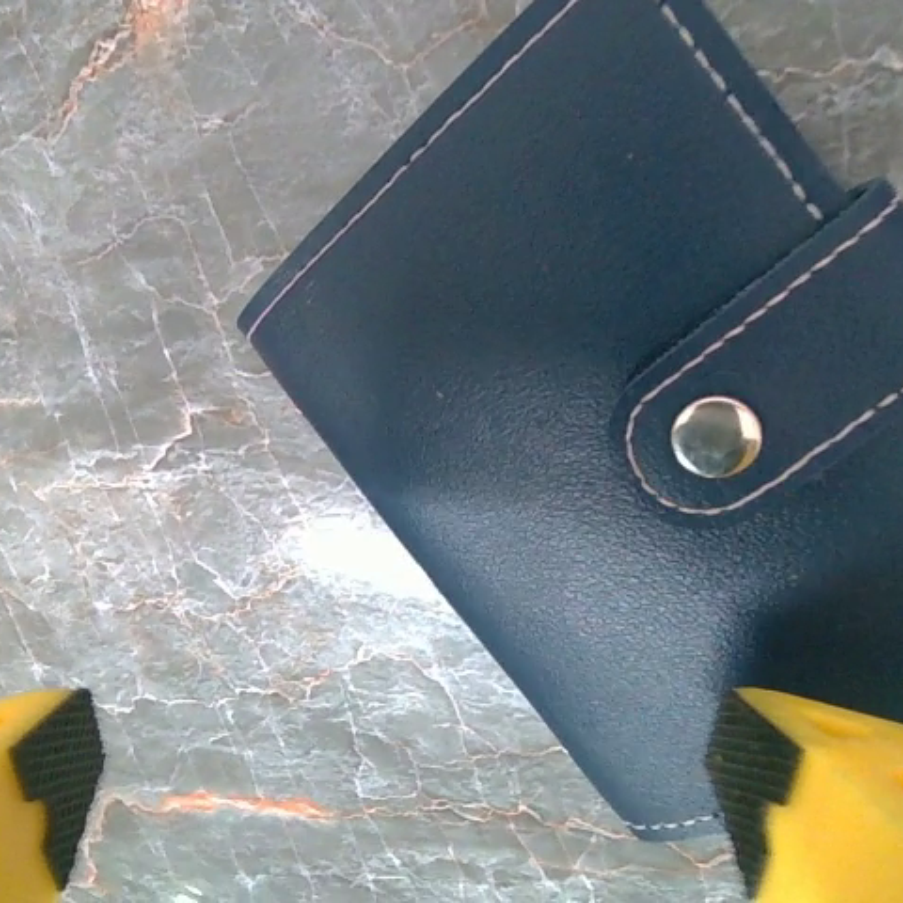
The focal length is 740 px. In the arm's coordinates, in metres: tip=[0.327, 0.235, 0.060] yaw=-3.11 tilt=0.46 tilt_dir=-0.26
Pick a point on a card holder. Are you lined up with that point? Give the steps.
Card holder: at (544, 377)
Where the gripper would land: (468, 627)
Offset right in the picture: about 0.010 m
Offset up in the picture: about 0.041 m
Picture right, in the arm's axes = (cos(yaw), sin(yaw)) = (cos(-3.11), sin(-3.11)) = (-1.000, -0.032)
Picture up, in the arm's axes = (-sin(yaw), cos(yaw)) = (0.032, -1.000)
Move = offset right * picture right + offset up * picture up = 0.010 * (-1.000, -0.032) + 0.041 * (0.032, -1.000) = (-0.009, -0.041) m
New position = tip + move = (0.327, 0.235) + (-0.009, -0.041) = (0.318, 0.194) m
Length of the move = sqrt((-0.009)^2 + (-0.041)^2) = 0.042 m
Lined up (within 0.02 m)? 0.042 >= 0.02, so no
